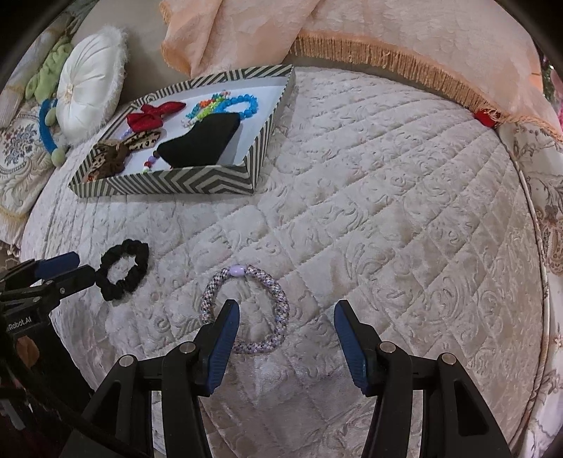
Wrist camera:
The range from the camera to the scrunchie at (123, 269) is 0.161 metres.
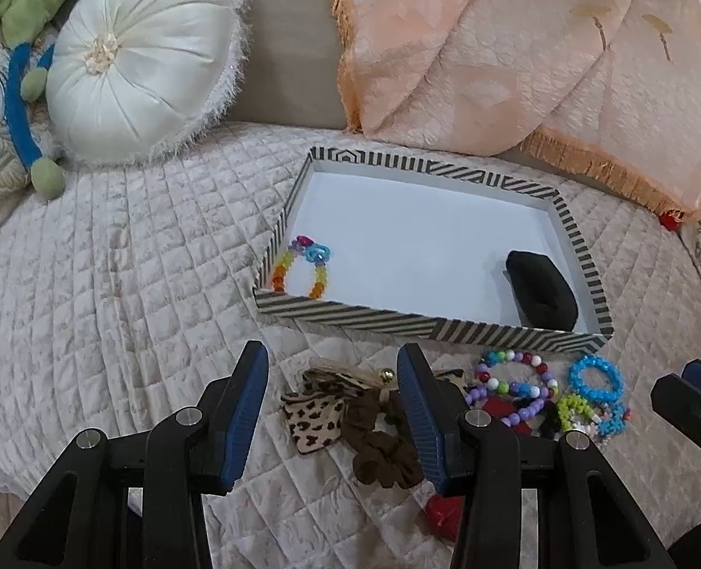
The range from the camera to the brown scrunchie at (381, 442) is 0.201 metres.
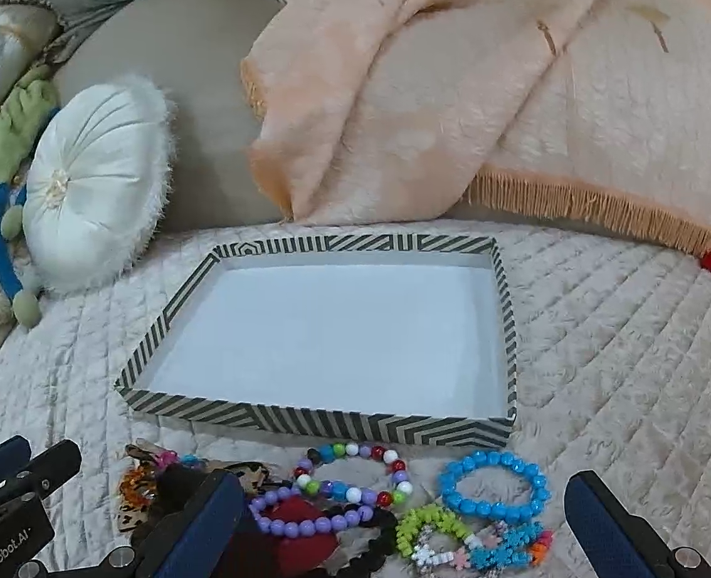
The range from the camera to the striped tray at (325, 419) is 0.239 metres.
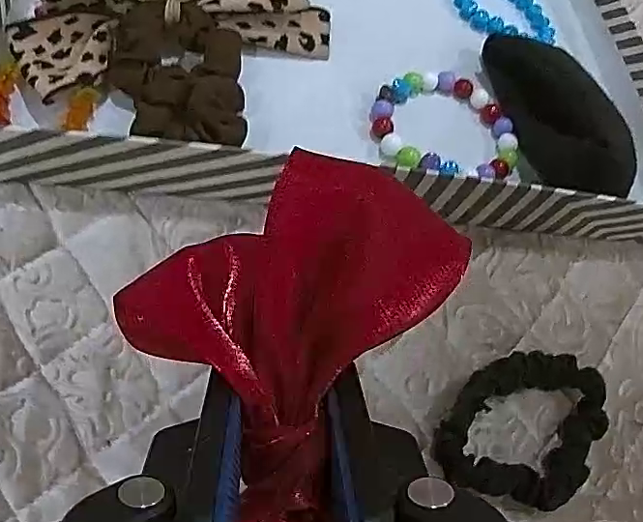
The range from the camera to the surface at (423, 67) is 0.278 metres.
